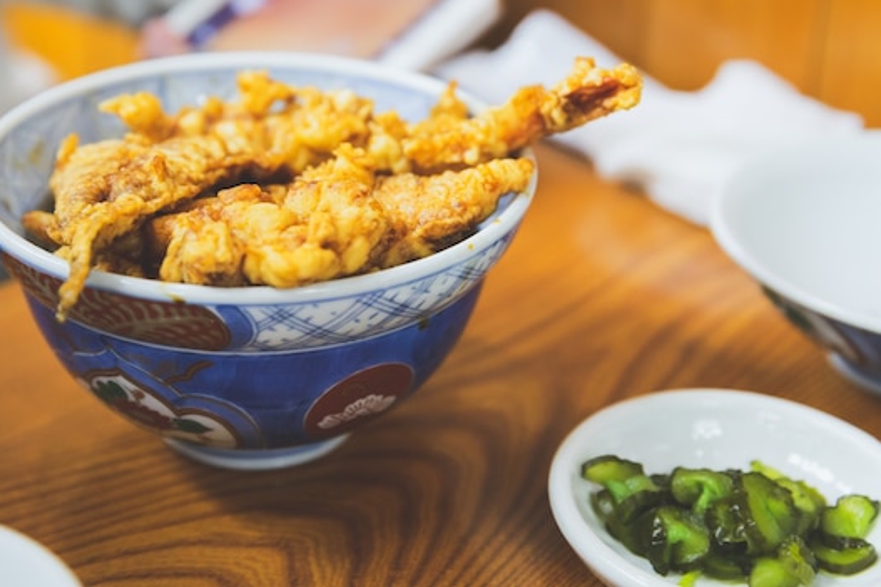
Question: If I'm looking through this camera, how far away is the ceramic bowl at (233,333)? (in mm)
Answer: 401 millimeters

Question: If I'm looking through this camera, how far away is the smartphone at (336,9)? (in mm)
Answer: 721 millimeters

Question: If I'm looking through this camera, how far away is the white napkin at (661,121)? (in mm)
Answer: 641 millimeters

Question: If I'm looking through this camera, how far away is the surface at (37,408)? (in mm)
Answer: 495 millimeters

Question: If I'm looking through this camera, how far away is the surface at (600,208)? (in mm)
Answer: 614 millimeters

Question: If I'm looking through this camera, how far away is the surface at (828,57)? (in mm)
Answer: 680 millimeters

